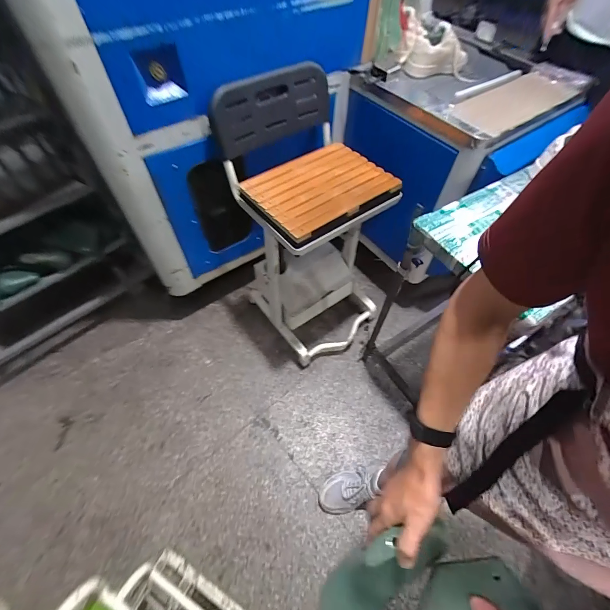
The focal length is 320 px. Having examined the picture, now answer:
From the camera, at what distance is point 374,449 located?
115.3 cm

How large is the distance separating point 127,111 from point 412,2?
2.792 feet

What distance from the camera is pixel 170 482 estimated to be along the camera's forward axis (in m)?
1.076

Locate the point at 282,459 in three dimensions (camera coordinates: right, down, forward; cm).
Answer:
(-7.7, 53.9, 112.5)

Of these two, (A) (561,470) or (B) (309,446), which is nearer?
(A) (561,470)

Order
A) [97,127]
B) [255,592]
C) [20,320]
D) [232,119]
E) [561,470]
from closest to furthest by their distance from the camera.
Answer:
[561,470]
[97,127]
[232,119]
[255,592]
[20,320]

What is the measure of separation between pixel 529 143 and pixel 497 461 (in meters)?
0.886

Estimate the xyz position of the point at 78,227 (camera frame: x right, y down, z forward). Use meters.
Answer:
(-0.722, -0.247, 1.028)

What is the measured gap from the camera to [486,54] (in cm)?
108.1

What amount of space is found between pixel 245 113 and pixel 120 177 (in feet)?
1.192

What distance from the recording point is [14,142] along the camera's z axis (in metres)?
0.986

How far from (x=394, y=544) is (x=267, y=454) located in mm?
778

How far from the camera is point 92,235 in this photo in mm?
1048

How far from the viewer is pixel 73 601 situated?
47.0cm

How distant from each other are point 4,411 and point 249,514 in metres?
0.929

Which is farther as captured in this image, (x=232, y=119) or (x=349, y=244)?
(x=349, y=244)

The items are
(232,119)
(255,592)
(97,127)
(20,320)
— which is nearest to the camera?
(97,127)

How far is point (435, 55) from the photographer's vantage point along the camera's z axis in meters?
0.996

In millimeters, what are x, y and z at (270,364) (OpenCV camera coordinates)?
(-140, 242, 1322)

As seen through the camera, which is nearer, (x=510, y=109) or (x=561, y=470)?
(x=561, y=470)

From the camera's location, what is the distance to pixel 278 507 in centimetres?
104.1

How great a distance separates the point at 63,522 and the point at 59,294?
792 millimetres

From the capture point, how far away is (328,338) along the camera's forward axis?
1417 mm
